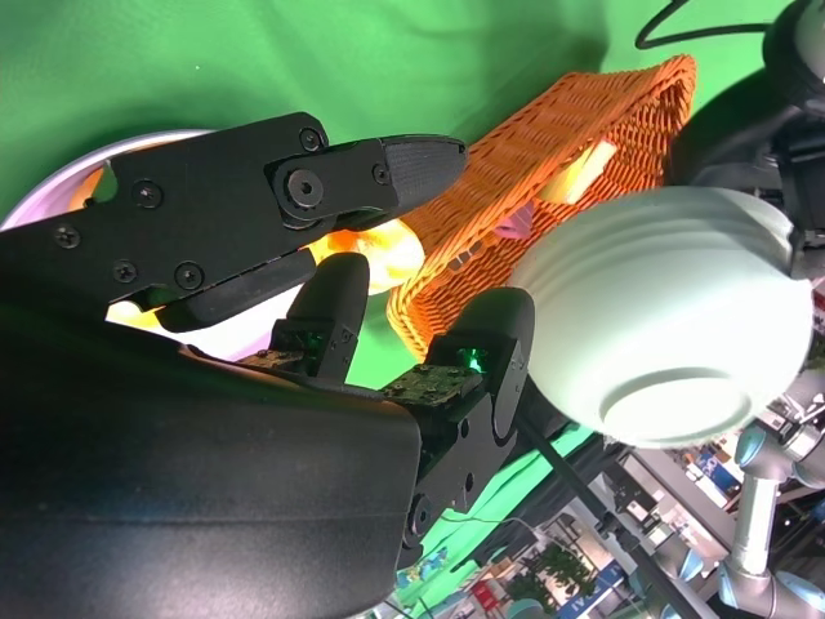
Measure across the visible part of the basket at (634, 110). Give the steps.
Physical size ≈ 27.3 cm
Opposite edges: (391, 292), (693, 70)
Size in pixels = √((693 − 391)² + (292 − 70)²) = 375 px
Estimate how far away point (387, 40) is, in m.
0.299
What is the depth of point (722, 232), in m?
0.275
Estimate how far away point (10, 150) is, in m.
0.221
